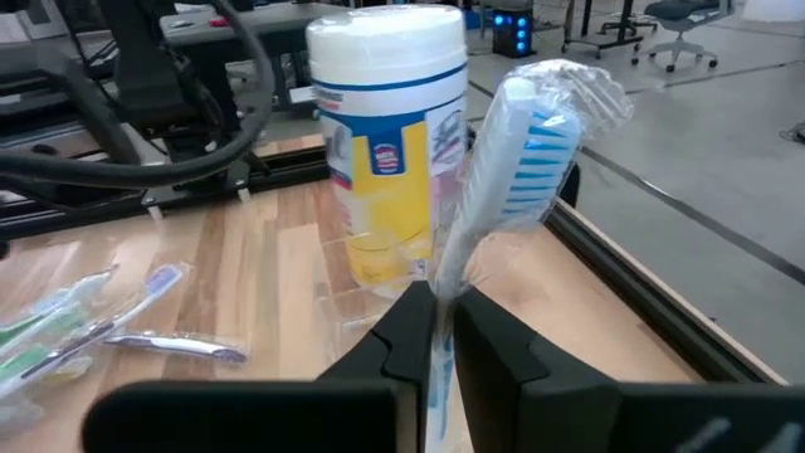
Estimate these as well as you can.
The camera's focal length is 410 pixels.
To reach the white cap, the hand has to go left.
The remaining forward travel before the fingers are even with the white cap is 7in.
